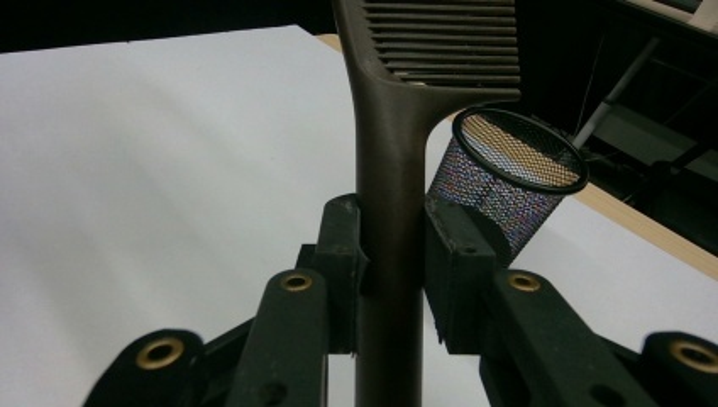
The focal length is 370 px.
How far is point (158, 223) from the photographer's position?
25.2 centimetres

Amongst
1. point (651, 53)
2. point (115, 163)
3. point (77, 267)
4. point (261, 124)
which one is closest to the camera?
point (77, 267)

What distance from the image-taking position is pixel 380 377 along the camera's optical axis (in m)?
0.09

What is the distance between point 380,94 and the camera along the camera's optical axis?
0.08m

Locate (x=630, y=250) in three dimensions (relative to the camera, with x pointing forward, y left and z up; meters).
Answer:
(0.341, -0.254, -0.044)

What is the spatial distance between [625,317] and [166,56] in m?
0.51

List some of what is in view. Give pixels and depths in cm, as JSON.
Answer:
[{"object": "spatula", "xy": [390, 212], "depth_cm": 7.9}]

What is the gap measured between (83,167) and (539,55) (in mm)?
1679

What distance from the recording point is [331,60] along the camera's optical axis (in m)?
0.50

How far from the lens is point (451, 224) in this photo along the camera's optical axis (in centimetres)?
7.9

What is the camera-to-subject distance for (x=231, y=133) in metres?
0.34

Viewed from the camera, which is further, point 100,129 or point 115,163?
point 100,129

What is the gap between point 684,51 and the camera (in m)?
1.33

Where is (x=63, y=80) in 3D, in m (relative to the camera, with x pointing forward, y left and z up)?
(0.341, 0.275, 0.114)

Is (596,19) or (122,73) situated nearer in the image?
(122,73)

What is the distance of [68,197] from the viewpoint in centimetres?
25.0

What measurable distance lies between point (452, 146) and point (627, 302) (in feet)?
0.66

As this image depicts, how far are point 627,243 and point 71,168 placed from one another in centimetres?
47.8
